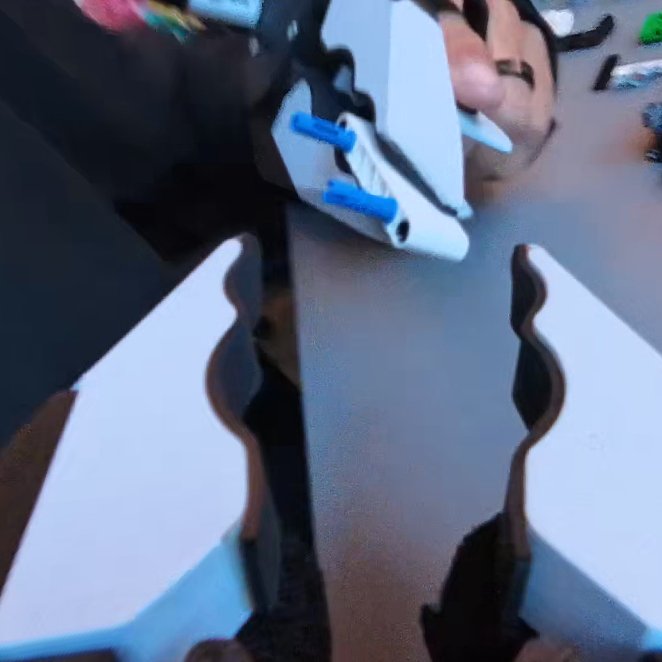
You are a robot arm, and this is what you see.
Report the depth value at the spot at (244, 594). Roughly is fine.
~7 cm
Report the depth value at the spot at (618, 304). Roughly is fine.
~22 cm
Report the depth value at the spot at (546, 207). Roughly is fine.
~28 cm
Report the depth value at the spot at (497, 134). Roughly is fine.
~19 cm
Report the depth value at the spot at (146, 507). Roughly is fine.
~8 cm
